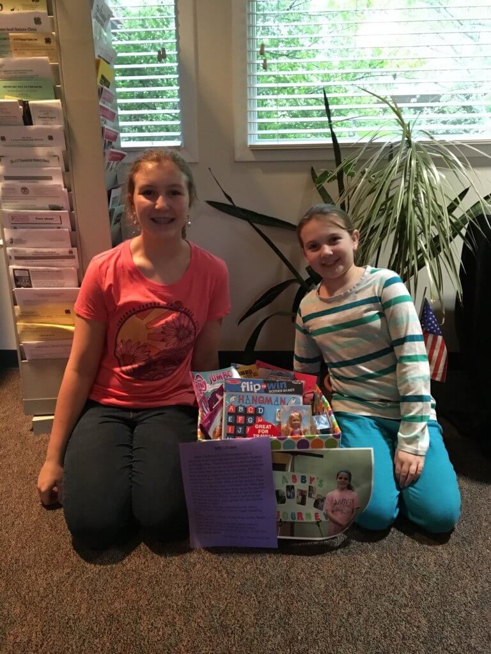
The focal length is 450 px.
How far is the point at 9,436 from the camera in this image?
152cm

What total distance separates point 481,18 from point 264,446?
168cm

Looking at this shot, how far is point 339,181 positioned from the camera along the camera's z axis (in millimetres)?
1537

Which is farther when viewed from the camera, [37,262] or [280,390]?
[37,262]

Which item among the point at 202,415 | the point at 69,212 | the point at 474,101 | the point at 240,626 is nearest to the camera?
the point at 240,626

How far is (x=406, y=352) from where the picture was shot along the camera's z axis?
1.12 metres

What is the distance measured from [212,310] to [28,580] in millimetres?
775

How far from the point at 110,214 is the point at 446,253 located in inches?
40.2

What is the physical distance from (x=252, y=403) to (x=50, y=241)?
796mm

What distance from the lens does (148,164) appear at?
1137mm

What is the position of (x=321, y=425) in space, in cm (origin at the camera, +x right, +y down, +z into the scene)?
(17, 23, 104)

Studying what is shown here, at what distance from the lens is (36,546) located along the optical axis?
1086 mm

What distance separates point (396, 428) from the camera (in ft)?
3.95

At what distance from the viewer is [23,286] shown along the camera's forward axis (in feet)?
4.59

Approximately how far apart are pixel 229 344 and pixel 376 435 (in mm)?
915

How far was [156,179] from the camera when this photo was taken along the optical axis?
43.9 inches

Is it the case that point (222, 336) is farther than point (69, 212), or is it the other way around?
point (222, 336)

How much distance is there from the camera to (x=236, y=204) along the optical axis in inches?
70.0

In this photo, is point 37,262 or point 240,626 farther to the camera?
point 37,262

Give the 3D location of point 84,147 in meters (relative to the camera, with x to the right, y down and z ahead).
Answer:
(-0.46, -0.51, 1.29)

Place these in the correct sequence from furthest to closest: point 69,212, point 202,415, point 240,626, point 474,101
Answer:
point 474,101 → point 69,212 → point 202,415 → point 240,626

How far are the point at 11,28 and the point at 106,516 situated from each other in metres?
1.29

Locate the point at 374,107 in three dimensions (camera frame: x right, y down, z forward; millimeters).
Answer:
(488, -827, 1707)
